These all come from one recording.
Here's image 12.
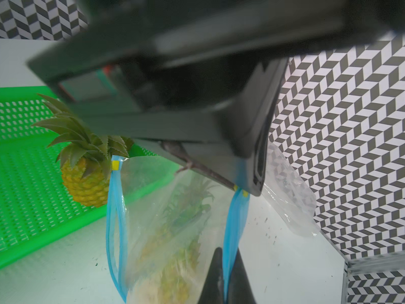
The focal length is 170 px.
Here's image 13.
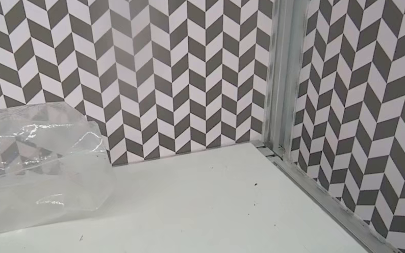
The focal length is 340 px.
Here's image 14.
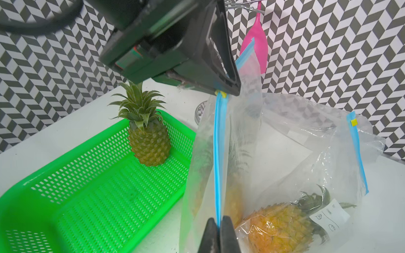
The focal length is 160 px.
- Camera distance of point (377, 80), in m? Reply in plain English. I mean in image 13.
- From where the picture was taken, point (377, 80) is about 0.410 metres away.
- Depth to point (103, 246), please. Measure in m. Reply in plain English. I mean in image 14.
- In camera coordinates, point (103, 246) has a depth of 0.329 metres.
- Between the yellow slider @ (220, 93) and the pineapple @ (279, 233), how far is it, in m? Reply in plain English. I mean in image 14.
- The straight-line distance between the pineapple @ (279, 233) and the yellow slider @ (220, 93) is 0.250 metres.
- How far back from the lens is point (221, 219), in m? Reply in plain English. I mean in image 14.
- Relative to the camera, point (221, 219) sits at a depth of 0.079 metres.
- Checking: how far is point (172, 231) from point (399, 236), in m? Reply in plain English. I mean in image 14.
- Measured in 3D, the distance from point (172, 231) to point (399, 236) is 0.491 metres.
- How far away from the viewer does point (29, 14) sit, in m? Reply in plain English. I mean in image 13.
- From the look of it, point (29, 14) is 0.397 metres from the camera.
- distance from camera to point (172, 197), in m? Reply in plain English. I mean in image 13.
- The z-distance from the camera to point (172, 197) is 0.401 metres.
